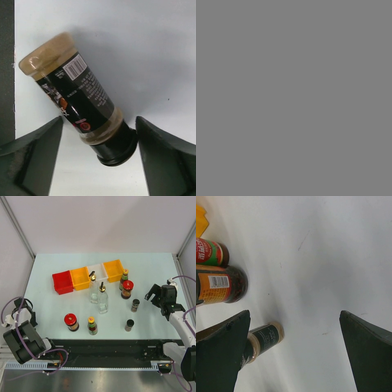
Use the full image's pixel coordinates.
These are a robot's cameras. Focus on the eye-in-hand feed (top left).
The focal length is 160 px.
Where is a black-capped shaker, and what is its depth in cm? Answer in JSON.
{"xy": [78, 98], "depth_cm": 11.0}
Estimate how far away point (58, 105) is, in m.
0.115
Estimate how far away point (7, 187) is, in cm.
6.5
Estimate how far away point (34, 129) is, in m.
0.157
